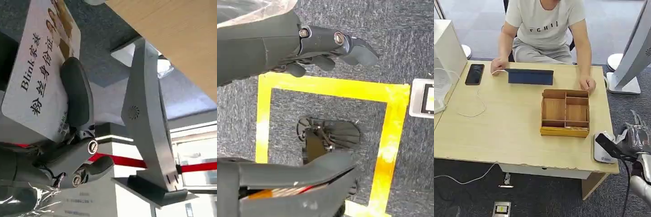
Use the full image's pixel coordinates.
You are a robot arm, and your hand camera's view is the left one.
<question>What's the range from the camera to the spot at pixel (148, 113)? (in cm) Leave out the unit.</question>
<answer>122.1</answer>
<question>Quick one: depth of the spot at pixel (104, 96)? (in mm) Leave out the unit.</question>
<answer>2247</answer>
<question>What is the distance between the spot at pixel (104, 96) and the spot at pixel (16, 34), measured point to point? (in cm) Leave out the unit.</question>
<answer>123.1</answer>
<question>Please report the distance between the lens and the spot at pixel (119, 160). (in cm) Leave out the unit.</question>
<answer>103.3</answer>
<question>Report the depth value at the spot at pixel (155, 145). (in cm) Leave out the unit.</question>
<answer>116.6</answer>
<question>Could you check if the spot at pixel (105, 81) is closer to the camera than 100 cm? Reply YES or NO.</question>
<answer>NO</answer>
